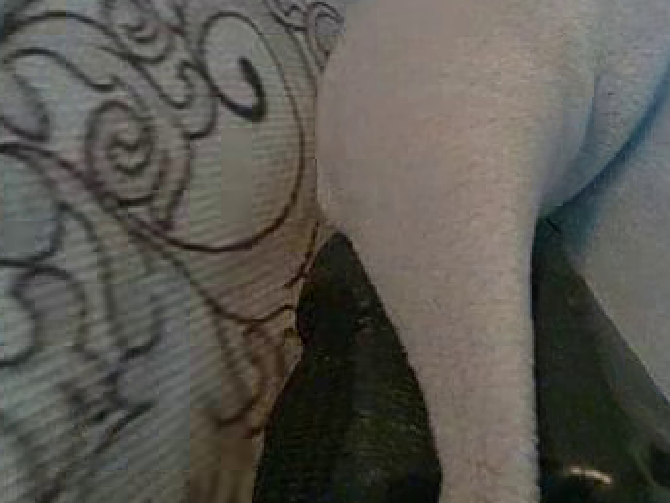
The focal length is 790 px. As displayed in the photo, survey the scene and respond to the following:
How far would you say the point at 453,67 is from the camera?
7.8 cm

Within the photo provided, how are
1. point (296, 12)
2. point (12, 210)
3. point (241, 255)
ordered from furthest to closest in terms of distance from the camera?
point (296, 12) > point (241, 255) > point (12, 210)

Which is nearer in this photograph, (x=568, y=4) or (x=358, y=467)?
(x=358, y=467)

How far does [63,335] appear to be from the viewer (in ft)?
0.267

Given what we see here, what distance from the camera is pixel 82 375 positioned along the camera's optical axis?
0.082 metres

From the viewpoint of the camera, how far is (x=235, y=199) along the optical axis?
0.103 meters

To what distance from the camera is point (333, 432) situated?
6.1 cm

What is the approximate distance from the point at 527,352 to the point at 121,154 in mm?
52

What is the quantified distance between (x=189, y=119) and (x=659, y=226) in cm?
6.1

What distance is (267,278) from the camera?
105 millimetres

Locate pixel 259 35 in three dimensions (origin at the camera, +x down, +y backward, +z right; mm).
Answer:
(-32, -118, -11)

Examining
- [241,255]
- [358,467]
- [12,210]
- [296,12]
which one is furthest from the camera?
[296,12]

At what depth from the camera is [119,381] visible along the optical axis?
85 millimetres

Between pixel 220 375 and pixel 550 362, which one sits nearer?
pixel 550 362

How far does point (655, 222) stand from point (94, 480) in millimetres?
71

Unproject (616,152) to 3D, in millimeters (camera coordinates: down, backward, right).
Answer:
(-12, -93, 34)

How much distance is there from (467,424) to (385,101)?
0.116ft

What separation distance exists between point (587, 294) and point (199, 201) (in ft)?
0.164

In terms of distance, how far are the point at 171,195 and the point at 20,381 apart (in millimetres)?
28

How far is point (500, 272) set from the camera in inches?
2.57

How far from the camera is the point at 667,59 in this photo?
0.315 ft

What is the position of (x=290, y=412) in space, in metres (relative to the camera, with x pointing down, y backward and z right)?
(0.013, -0.066, -0.004)

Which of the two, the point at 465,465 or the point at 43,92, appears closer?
the point at 465,465
